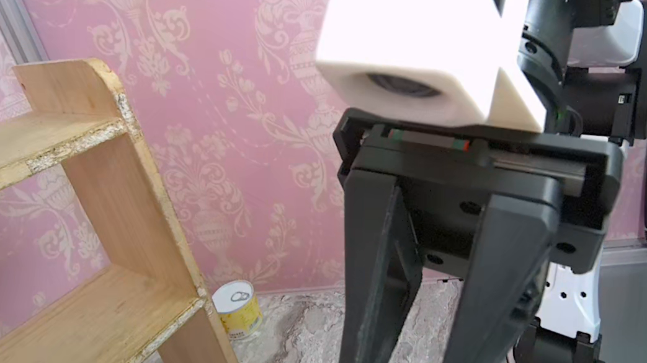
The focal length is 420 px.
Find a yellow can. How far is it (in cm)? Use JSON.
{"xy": [234, 300], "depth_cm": 72.4}
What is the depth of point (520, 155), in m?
0.141
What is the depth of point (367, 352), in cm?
13.3
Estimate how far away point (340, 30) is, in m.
0.082
